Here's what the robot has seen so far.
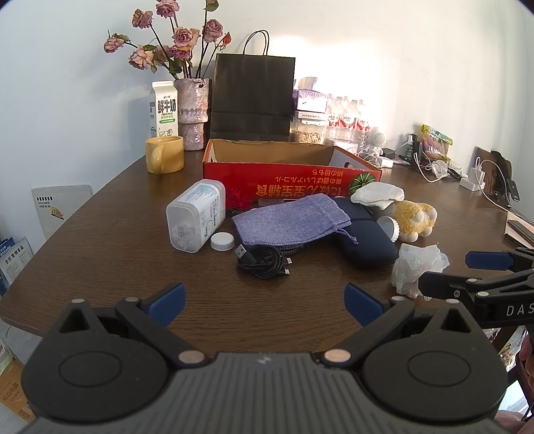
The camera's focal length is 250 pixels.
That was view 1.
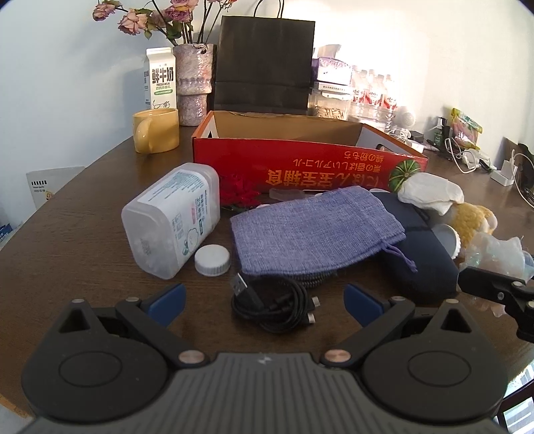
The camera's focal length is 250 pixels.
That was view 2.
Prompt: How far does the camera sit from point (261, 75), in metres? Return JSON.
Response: {"value_m": 0.577}

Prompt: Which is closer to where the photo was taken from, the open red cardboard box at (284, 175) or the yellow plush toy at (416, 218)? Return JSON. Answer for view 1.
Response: {"value": "yellow plush toy"}

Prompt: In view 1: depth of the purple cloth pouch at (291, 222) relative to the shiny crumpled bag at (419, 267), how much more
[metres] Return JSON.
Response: {"value_m": 0.116}

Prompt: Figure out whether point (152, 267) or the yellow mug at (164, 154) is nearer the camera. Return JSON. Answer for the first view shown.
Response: {"value": "point (152, 267)"}

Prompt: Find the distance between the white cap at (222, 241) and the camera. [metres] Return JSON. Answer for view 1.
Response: {"value_m": 0.297}

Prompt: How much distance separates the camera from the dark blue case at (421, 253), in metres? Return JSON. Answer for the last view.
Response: {"value_m": 0.178}

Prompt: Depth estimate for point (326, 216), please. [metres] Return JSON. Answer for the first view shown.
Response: {"value_m": 0.317}

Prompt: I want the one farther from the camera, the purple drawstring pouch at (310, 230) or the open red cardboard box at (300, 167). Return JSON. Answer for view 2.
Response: {"value": "open red cardboard box"}

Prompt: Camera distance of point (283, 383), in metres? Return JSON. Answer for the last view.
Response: {"value_m": 0.049}

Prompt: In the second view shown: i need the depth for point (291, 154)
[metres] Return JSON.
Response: {"value_m": 0.279}

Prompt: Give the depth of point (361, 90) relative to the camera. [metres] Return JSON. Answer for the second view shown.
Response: {"value_m": 0.660}

